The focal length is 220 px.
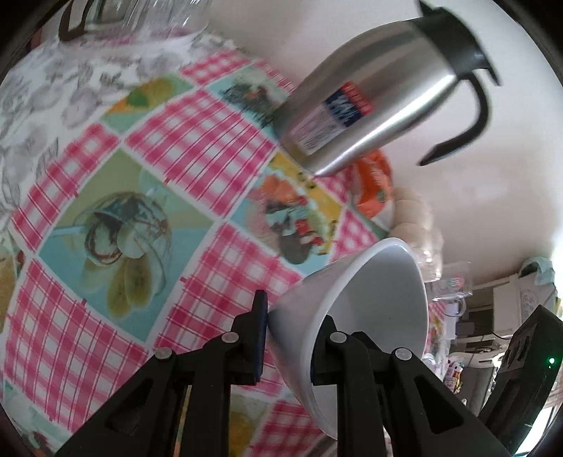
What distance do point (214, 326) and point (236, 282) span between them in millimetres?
42

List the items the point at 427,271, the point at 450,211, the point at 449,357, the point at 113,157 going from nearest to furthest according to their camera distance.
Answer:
the point at 113,157
the point at 427,271
the point at 450,211
the point at 449,357

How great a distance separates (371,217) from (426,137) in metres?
0.235

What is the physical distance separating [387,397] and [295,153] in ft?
0.811

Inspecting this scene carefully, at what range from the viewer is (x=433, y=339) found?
0.392 meters

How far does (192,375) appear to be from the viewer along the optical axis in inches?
2.56

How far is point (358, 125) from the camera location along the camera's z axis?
183 millimetres

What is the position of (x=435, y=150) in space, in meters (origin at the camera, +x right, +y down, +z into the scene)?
(0.175, -0.103, 0.182)

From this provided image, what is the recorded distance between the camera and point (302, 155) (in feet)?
0.790

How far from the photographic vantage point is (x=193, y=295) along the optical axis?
0.501 ft

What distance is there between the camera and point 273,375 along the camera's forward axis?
17.1cm

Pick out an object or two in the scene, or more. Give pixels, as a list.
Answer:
- black handle (481, 111)

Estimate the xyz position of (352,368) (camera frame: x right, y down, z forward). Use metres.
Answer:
(0.025, 0.043, 0.062)

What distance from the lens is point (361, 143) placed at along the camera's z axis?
20.7 cm

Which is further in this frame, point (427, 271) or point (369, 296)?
point (427, 271)

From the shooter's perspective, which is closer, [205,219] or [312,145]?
[205,219]

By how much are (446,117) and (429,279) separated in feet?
1.011

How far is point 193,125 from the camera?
18.2 cm
